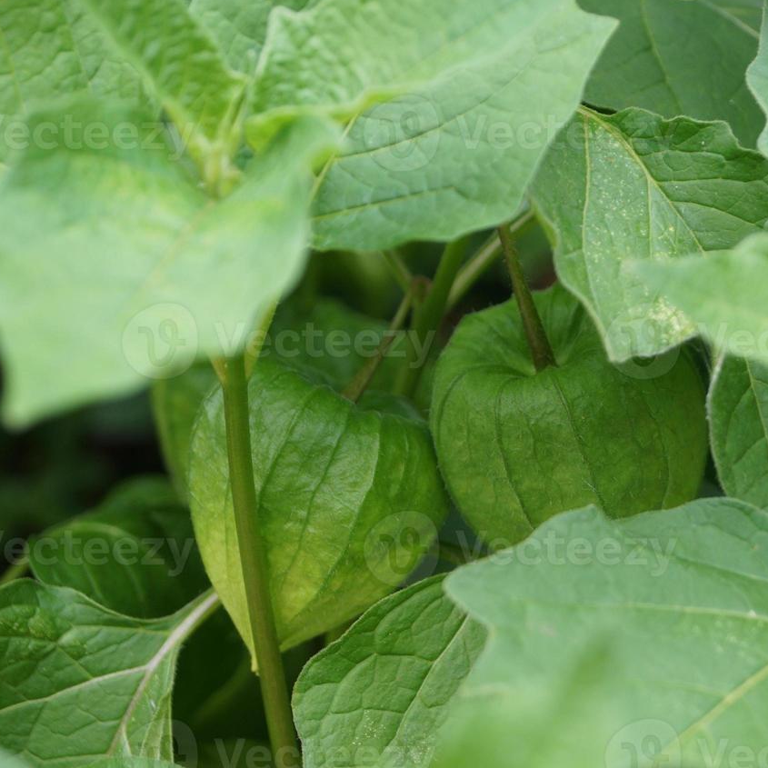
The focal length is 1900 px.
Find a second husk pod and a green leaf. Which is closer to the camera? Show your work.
Second husk pod: pixel (561, 423), depth: about 30.1 cm
Green leaf: pixel (700, 633), depth: about 24.9 cm
Comparison: 24.9 < 30.1
Closer: green leaf
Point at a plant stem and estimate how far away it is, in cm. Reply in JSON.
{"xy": [258, 587], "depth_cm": 28.7}
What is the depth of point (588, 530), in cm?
26.1
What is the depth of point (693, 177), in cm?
29.9
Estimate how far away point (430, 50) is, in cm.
24.5
